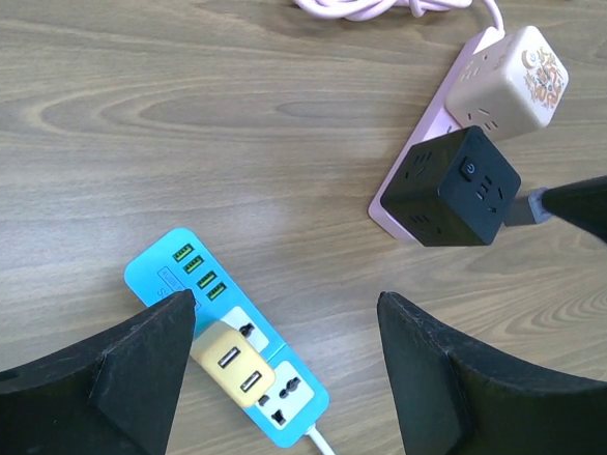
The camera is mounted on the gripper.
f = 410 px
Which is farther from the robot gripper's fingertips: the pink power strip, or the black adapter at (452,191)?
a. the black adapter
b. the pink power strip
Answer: b.
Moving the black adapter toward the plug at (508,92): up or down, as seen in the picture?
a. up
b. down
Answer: a.
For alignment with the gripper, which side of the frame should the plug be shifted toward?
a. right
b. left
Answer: b.
